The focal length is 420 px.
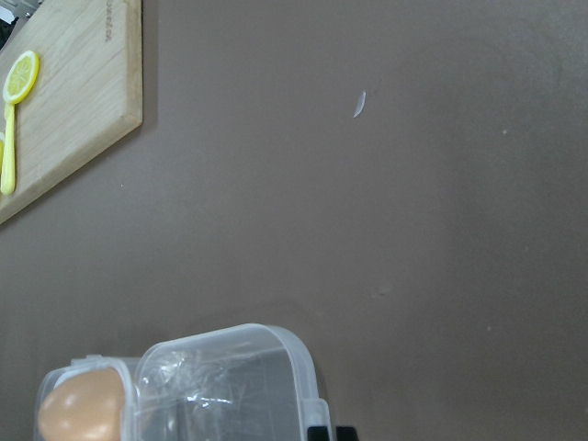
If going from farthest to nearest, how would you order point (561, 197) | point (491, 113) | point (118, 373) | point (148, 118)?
point (148, 118) → point (118, 373) → point (491, 113) → point (561, 197)

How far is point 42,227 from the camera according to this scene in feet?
1.373

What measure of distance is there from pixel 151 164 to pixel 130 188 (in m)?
0.029

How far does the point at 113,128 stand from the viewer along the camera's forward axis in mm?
340

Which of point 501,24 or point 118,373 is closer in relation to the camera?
point 501,24

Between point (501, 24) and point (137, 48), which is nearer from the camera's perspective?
point (501, 24)

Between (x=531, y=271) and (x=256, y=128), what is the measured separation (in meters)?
0.167

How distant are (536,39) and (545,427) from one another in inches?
5.63

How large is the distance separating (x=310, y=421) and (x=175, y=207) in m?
0.167

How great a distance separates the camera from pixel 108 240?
1.103 feet

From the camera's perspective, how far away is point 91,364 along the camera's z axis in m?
0.246

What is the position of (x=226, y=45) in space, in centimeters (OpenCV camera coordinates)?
(-4.7, -11.9, 29.1)

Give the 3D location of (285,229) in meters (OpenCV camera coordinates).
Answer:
(-0.005, 0.005, 0.227)

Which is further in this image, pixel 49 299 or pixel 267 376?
pixel 49 299

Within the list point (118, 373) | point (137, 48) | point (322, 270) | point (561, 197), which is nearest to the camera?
point (561, 197)

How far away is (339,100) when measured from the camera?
0.726ft

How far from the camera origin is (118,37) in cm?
35.6

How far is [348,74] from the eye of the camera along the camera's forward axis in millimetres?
221

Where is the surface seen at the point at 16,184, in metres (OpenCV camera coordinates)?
(-0.287, -0.036, 0.437)

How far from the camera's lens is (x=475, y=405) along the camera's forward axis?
0.508ft

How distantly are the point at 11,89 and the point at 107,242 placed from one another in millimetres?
265

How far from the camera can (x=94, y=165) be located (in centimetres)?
37.6

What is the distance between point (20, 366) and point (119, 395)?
0.232 meters
